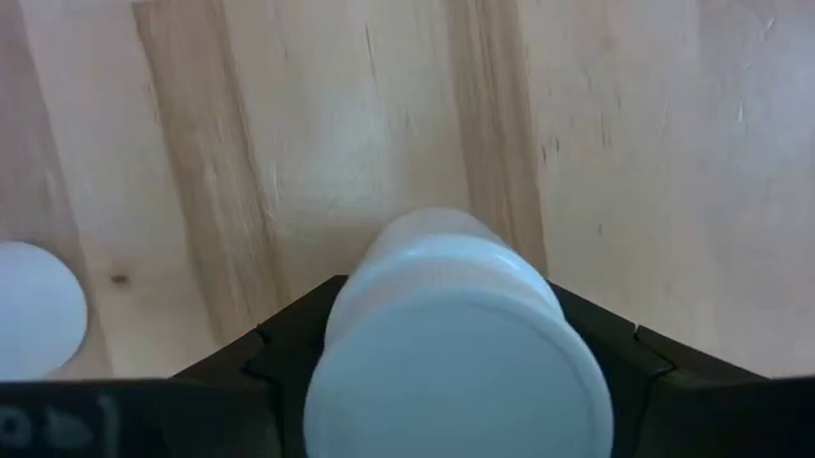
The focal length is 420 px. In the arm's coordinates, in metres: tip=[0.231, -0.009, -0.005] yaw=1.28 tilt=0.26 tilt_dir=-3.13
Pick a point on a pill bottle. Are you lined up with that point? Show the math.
Pill bottle: pixel (448, 344)
Where the gripper would land: (445, 297)
Error right in the image ≈ 0.000 m
Error up in the image ≈ 0.008 m (as if seen from straight overhead; perspective puts the point's pixel below the landing spot)
Image right, in the arm's axes = (cos(yaw), sin(yaw)) = (cos(1.28), sin(1.28)) = (0.287, 0.958)
Image up, in the arm's axes = (-sin(yaw), cos(yaw)) = (-0.958, 0.287)
Move = error right * image right + error up * image up = 0.000 * (0.287, 0.958) + 0.008 * (-0.958, 0.287) = (-0.008, 0.002) m
Target = tip + move = (0.231, -0.009) + (-0.008, 0.002) = (0.223, -0.007) m
Distance to move = sqrt((-0.008)^2 + 0.002^2) = 0.008 m
Lined up (within 0.02 m)? 0.008 < 0.02, so yes
